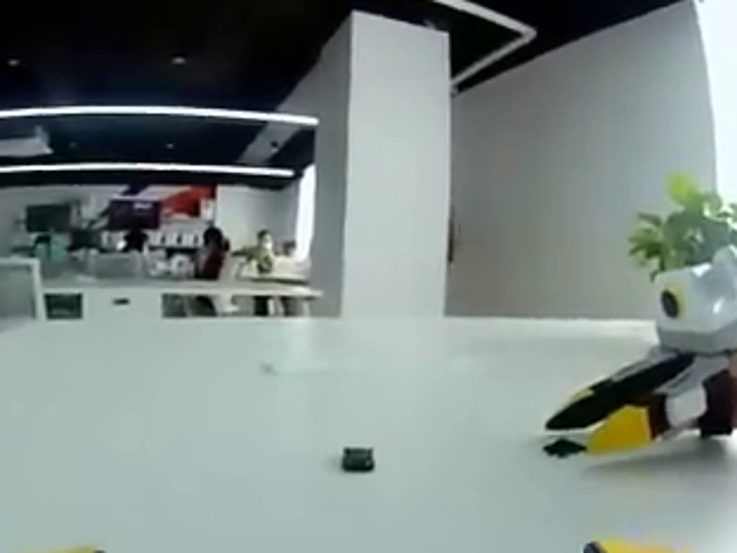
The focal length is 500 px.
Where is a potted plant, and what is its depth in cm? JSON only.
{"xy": [681, 237], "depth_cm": 86.5}
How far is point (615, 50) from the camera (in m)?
2.34
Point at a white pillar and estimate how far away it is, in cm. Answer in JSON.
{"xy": [379, 83], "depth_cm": 284.3}
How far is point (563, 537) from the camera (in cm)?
19.7
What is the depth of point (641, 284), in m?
2.34
